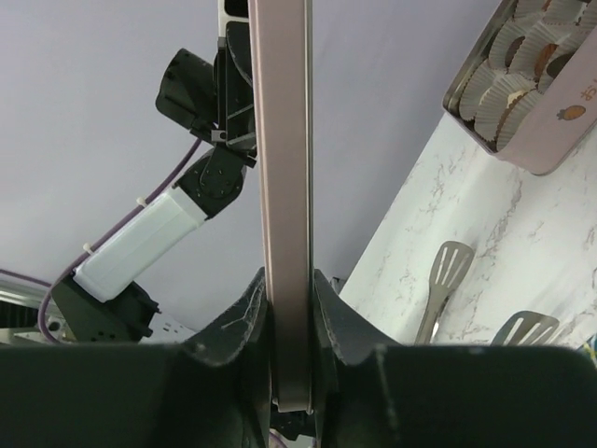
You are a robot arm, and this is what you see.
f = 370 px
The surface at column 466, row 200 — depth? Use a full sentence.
The camera depth at the surface at column 466, row 200 is 45.9 cm.

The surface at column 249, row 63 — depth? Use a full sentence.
The camera depth at the surface at column 249, row 63 is 28.0 cm.

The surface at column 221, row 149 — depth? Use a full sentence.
The camera depth at the surface at column 221, row 149 is 38.1 cm.

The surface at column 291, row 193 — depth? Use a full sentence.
The camera depth at the surface at column 291, row 193 is 9.5 cm.

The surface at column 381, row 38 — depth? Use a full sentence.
The camera depth at the surface at column 381, row 38 is 59.0 cm.

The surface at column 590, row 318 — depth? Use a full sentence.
The camera depth at the surface at column 590, row 318 is 27.1 cm.

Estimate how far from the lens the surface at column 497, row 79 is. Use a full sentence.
The camera sees the surface at column 497, row 79 at a depth of 42.2 cm.

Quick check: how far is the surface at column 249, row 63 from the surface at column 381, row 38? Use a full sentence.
The surface at column 249, row 63 and the surface at column 381, row 38 are 39.8 cm apart.

